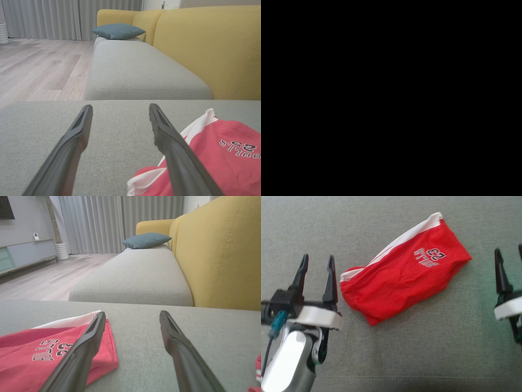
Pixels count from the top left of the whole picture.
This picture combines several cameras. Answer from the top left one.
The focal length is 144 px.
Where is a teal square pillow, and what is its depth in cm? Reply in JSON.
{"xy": [117, 31], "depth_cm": 156.1}
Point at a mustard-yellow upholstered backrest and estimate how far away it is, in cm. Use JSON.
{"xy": [226, 48], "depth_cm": 60.8}
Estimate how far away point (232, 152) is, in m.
0.213
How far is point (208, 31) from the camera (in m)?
0.724
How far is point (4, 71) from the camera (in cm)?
151.1
